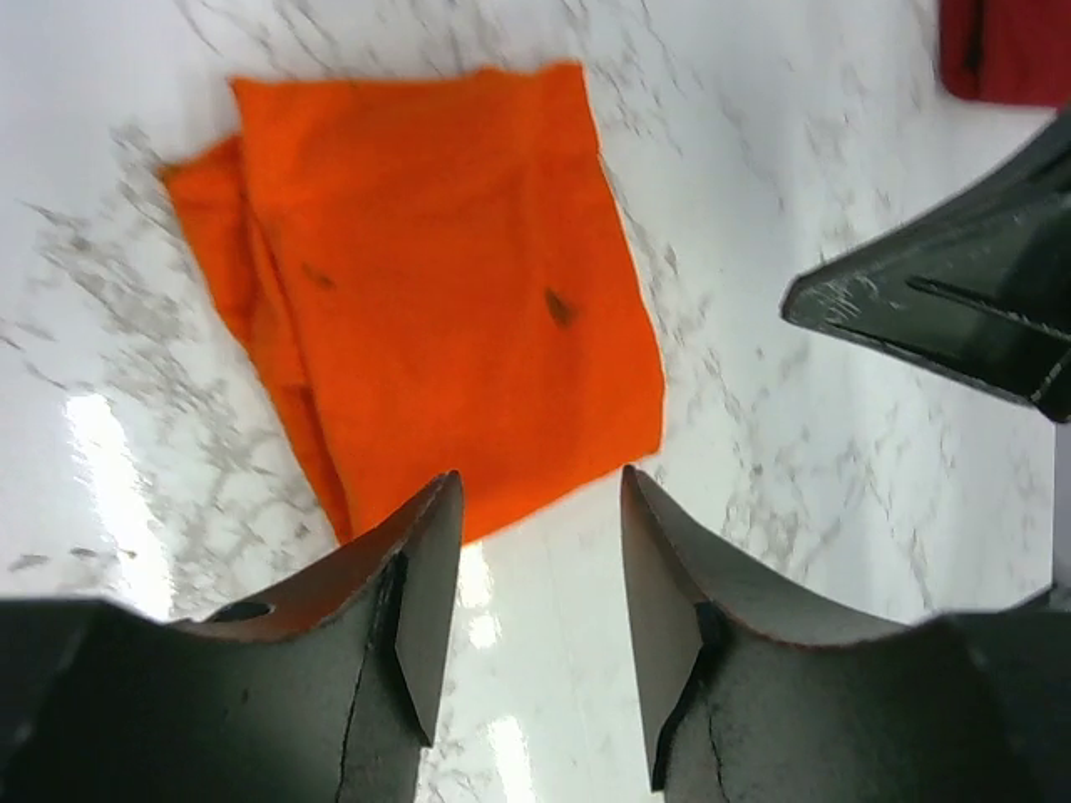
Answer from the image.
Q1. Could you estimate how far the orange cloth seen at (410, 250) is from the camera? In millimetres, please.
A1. 313 mm.

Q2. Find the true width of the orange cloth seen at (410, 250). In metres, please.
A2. 0.199 m.

